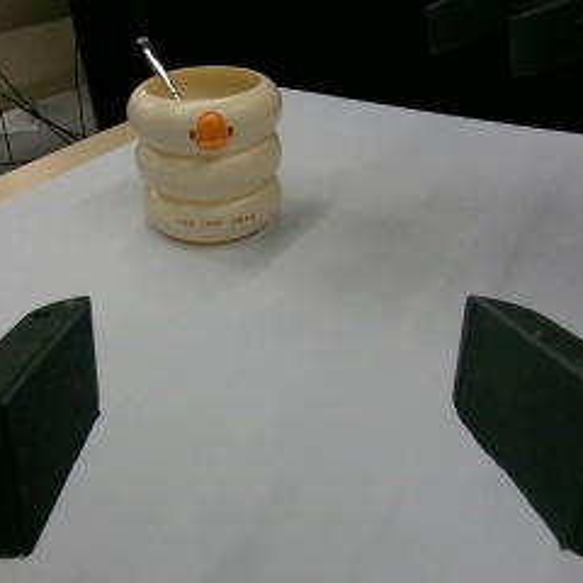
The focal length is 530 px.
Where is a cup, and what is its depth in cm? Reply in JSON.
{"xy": [207, 146], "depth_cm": 31.8}
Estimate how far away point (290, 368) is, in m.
0.275
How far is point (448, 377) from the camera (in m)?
0.265
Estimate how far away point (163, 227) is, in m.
0.368
